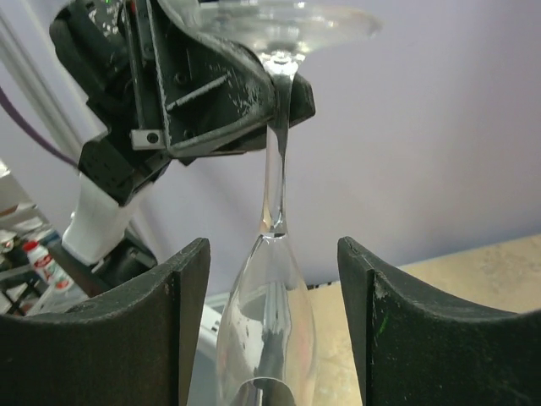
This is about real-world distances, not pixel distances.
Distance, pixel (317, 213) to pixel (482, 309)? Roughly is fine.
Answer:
25 inches.
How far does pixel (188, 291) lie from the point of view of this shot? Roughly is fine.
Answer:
4 inches.
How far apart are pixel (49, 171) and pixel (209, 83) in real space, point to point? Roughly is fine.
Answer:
32 inches.
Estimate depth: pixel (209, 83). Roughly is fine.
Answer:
6 inches.
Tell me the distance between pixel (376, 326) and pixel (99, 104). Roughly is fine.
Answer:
10 inches.
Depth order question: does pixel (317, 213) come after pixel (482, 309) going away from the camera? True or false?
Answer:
True.
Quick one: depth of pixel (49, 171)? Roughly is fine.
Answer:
31 inches.
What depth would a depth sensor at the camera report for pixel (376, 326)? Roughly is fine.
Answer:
4 inches.
